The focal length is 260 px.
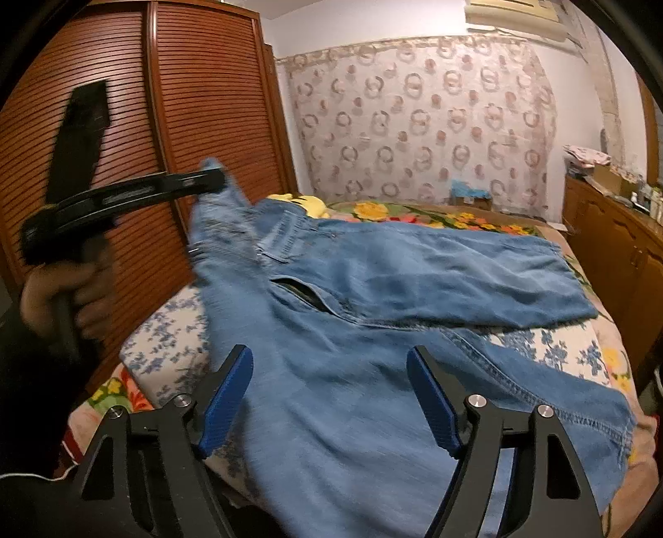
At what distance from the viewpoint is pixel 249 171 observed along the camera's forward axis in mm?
1148

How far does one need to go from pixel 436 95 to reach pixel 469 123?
320 mm

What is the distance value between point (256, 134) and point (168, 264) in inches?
30.32

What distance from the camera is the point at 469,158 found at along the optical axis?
1661mm

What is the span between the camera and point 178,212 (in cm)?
83.0

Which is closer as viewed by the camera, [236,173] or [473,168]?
[236,173]

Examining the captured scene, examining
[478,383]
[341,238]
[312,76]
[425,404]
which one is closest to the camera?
[425,404]

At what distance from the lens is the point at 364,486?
136 mm

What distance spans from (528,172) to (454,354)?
203.8cm

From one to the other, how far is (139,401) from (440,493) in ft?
2.10

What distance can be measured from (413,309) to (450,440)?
23.7 cm

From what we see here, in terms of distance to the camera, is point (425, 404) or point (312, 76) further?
point (312, 76)

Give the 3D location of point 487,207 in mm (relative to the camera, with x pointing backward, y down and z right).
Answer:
(-1569, -449, 1096)

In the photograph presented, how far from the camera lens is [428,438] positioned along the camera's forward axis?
163 millimetres

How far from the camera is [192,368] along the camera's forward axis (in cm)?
26.7

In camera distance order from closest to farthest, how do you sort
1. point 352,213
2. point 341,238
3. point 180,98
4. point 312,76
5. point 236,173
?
point 341,238 → point 180,98 → point 236,173 → point 352,213 → point 312,76

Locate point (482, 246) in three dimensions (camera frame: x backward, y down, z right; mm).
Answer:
(-404, -43, 265)

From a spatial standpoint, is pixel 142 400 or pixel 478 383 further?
pixel 142 400

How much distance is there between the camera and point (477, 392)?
0.618 feet

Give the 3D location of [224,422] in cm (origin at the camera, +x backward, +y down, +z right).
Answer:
(-7.6, 5.5, -3.9)

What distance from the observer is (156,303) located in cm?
78.3

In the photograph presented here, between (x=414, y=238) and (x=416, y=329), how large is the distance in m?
0.24

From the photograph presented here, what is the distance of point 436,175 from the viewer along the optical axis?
1.84m
